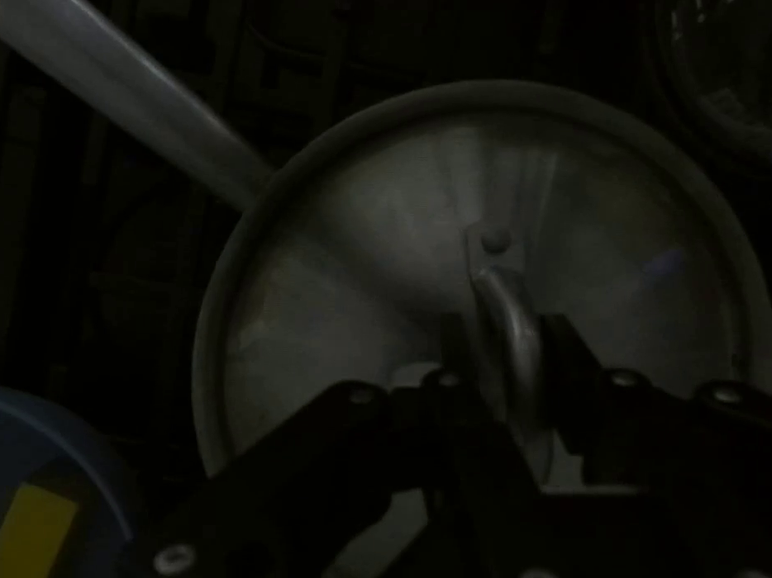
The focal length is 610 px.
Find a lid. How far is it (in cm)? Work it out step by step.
Pixel: (341, 273)
Edges: (205, 296), (735, 219)
Span in pixels = √((735 - 205)² + (296 - 219)²) = 536 px
True span ≈ 17.0 cm
Depth = focal length · true span / span in pixels = 610 · 17.0 / 536 = 19.3 cm
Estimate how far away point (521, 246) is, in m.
0.186
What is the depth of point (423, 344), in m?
0.191
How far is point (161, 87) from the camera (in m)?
0.200
